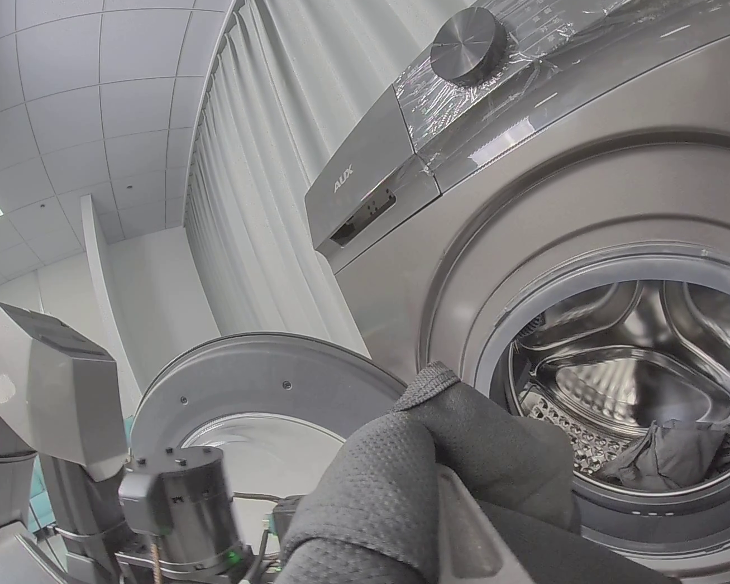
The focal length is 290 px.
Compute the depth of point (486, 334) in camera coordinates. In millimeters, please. 241 mm.
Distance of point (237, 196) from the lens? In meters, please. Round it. 2.03 m.
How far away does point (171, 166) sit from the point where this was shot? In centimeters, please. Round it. 284 cm.
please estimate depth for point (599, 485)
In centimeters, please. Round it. 24 cm.
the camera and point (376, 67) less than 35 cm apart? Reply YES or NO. NO.
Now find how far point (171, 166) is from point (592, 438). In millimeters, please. 3928 mm.
